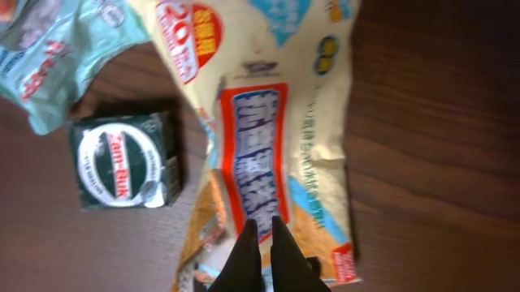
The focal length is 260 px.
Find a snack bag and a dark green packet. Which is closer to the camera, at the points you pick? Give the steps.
Snack bag: at (63, 36), depth ≈ 14.3 cm
Dark green packet: at (122, 146), depth ≈ 16.8 cm
Comparison: 14.3 < 16.8
Closer to the camera: snack bag
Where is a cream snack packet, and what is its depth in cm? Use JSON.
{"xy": [255, 53], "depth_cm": 12.1}
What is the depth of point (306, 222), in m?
0.165
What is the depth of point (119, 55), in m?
0.180
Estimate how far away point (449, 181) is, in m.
0.190
